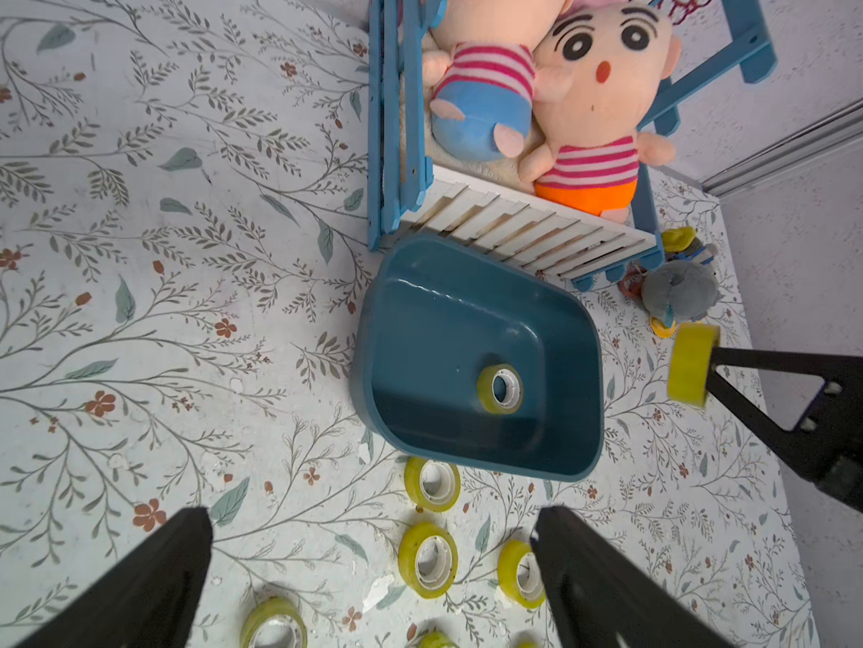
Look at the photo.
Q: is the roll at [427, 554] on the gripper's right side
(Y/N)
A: Y
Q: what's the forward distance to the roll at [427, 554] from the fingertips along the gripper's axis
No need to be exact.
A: approx. 0.13 m
